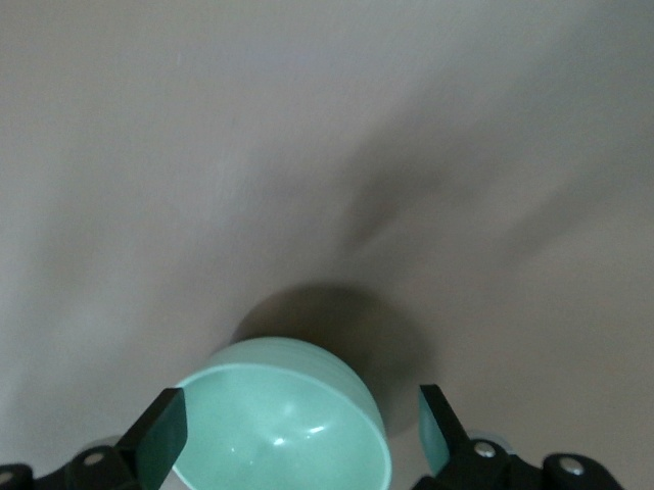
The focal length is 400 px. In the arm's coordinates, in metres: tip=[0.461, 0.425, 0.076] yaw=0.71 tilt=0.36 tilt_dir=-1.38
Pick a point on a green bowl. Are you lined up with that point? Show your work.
Green bowl: pixel (280, 424)
Where the gripper would land: (333, 293)
Gap right in the image ~ -0.033 m
Gap up in the image ~ -0.093 m
Image right, in the arm's axes = (cos(yaw), sin(yaw)) = (cos(0.71), sin(0.71)) = (0.758, 0.652)
Image up, in the arm's axes = (-sin(yaw), cos(yaw)) = (-0.652, 0.758)
Move = gap right * image right + gap up * image up = -0.033 * (0.758, 0.652) + (-0.093) * (-0.652, 0.758) = (0.036, -0.092) m
Target = tip + move = (0.461, 0.425) + (0.036, -0.092) = (0.497, 0.333) m
Length of the move = sqrt(0.036**2 + (-0.092)**2) = 0.099 m
Lined up (within 0.02 m)? 0.099 >= 0.02, so no
